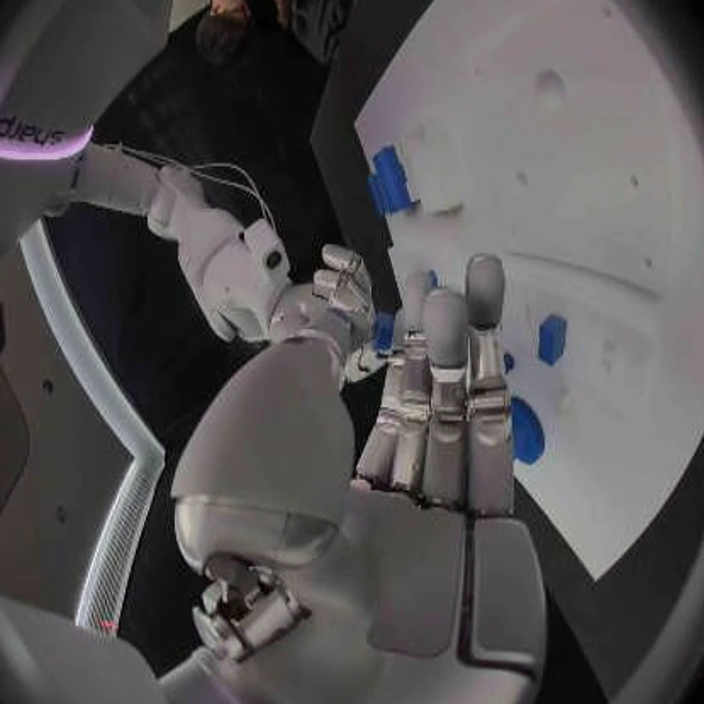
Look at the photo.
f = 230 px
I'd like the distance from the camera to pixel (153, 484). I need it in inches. 53.9
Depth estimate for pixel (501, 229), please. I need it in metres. 0.144
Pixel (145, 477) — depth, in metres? 1.308
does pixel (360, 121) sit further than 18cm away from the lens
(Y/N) Y
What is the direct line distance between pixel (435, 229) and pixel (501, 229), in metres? 0.097
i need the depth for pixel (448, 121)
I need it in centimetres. 13.8
